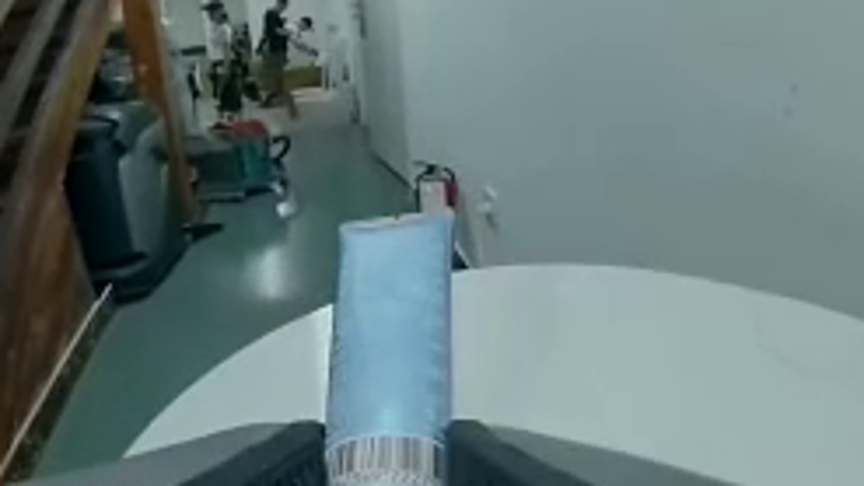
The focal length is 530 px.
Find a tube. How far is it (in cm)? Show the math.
Pixel: (386, 354)
Opposite edges: (326, 404), (448, 408)
Span in pixels = √((448 − 326)² + (408 − 404)²) = 122 px
Real span ≈ 2.7 cm
Depth = focal length × real span / span in pixels = 530 × 2.7 / 122 = 11.7 cm
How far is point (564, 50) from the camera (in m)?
1.00
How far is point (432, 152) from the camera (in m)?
2.30
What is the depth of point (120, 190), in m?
1.95
